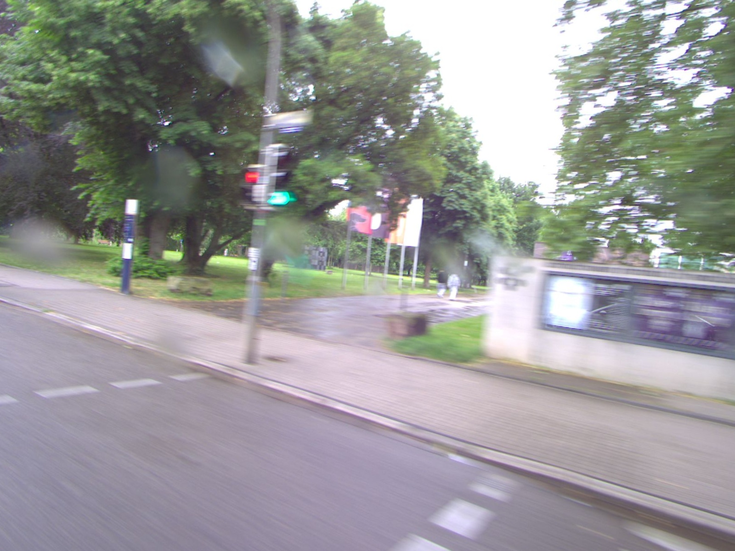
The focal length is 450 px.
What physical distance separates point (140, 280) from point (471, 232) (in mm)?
24148

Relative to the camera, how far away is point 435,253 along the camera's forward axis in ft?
122

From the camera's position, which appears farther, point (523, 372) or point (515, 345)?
point (515, 345)

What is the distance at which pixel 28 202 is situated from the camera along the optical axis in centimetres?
2258

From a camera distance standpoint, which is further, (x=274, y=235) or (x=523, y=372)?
(x=274, y=235)

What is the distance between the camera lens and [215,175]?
661 inches

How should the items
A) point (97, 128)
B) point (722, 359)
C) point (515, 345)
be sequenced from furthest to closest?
1. point (97, 128)
2. point (515, 345)
3. point (722, 359)

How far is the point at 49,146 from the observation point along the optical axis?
923 inches

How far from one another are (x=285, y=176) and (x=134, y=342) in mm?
3828

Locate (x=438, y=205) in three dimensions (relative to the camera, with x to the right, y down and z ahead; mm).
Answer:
(5707, -5365, 36029)

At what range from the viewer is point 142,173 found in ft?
56.5

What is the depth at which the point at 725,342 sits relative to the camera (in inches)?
248

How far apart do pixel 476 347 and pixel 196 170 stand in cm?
1302

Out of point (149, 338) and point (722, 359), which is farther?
point (149, 338)

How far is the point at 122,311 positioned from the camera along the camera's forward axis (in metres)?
10.6

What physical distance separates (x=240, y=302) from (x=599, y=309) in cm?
1030

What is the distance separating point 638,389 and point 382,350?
435 centimetres

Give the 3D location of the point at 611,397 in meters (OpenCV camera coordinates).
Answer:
(3.45, 1.66, 6.17)

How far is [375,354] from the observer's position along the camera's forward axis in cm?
820

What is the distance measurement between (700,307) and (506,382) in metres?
3.11

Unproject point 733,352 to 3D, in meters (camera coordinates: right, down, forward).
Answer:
(5.34, 1.08, 6.27)

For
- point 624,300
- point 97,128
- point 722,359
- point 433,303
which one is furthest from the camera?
point 433,303

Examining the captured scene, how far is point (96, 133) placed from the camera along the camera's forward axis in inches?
670
